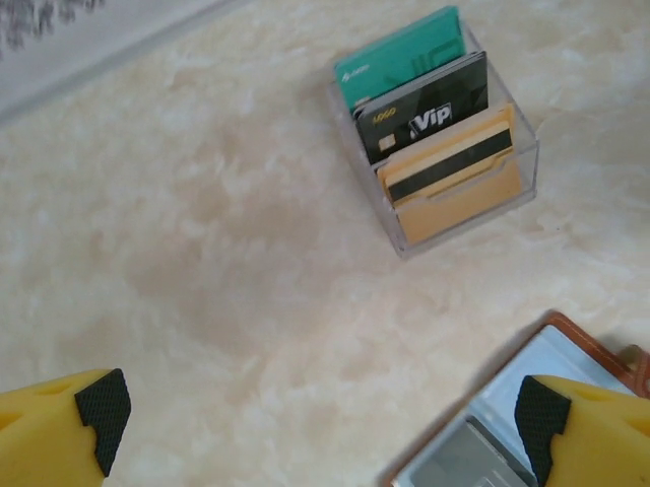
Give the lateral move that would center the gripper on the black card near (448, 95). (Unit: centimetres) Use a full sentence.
Lining my fingers up with the black card near (448, 95) takes a sideways move of 8.3cm to the right.
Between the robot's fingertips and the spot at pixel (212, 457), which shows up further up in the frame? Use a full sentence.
In the frame, the robot's fingertips appear further up.
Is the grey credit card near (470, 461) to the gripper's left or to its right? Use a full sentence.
With the gripper as reference, the grey credit card near (470, 461) sits to the right.
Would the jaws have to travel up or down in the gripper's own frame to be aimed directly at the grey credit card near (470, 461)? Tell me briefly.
The gripper should go down.
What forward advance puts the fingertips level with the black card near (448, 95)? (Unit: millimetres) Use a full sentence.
Counting only the direction the gripper points, the black card near (448, 95) is ahead of the jaw tips by 208mm.
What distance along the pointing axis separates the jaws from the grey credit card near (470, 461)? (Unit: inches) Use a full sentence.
Along the tool axis, the grey credit card near (470, 461) sits beyond the tool tip by 3.3in.
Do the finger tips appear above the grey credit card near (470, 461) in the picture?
Yes.
